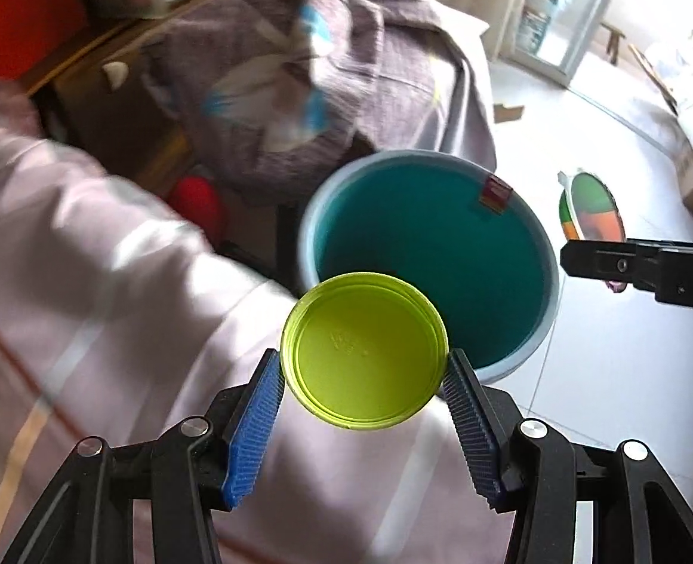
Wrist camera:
<question>does the camera sit more than 20 cm from the yellow-green lid located at <363, 350></question>
<answer>no</answer>
<question>In this picture, how far from the camera is the teal bucket located at <542, 262>? Round it.</question>
<answer>The teal bucket located at <542, 262> has a depth from the camera of 31 cm.</answer>
<question>Could you estimate how far point <320, 296> is from the camera? Round it.</question>
<answer>Relative to the camera, point <320, 296> sits at a depth of 13 cm.</answer>
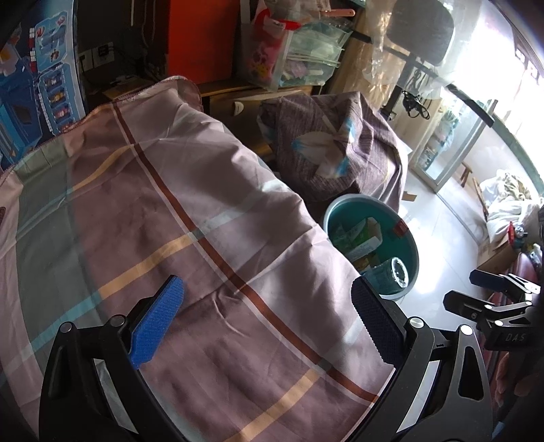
<question>does the camera sit more than 10 cm from the plaid cloth located at <169, 221></question>
<answer>yes</answer>
<question>In this picture, how far from the camera is the bucket located at <406, 245>? Round it.</question>
<answer>The bucket located at <406, 245> has a depth from the camera of 38 cm.</answer>
<question>Could you estimate how far point <105, 177> is from the camera? Round it.</question>
<answer>Relative to the camera, point <105, 177> sits at a depth of 26 cm.</answer>
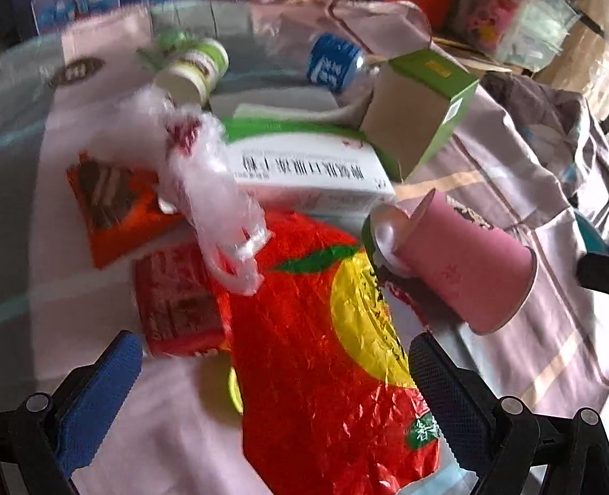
<question>does the camera sit more than 70 cm from the blue-labelled bottle located at <335, 58></question>
<answer>no</answer>
<question>In this picture, how far from the camera is the pink paper cup located at <468, 262>? Round it.</question>
<answer>The pink paper cup located at <468, 262> has a depth from the camera of 18 cm.</answer>
<question>Could you estimate how far the green cap located at <197, 69> is from the camera? Round it.</question>
<answer>Relative to the camera, the green cap located at <197, 69> sits at a depth of 25 cm.</answer>
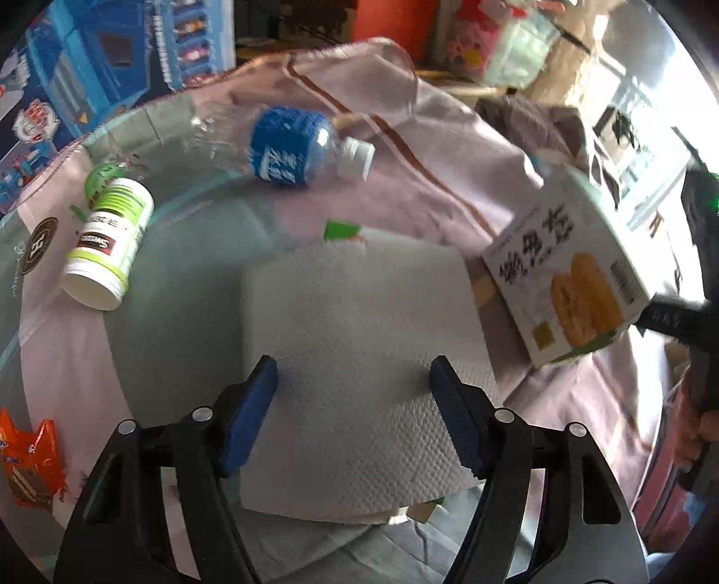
<question>does the camera sit more than 30 cm from the white paper towel located at <359, 341></question>
<answer>no</answer>
<question>In this picture, how far from the camera is the blue-labelled plastic bottle located at <287, 143>? Round it.</question>
<answer>The blue-labelled plastic bottle located at <287, 143> has a depth from the camera of 17 cm.</answer>
<question>Could you estimate how far point <378, 235> is from the camera? Round it.</question>
<answer>Relative to the camera, point <378, 235> sits at a depth of 15 cm.</answer>
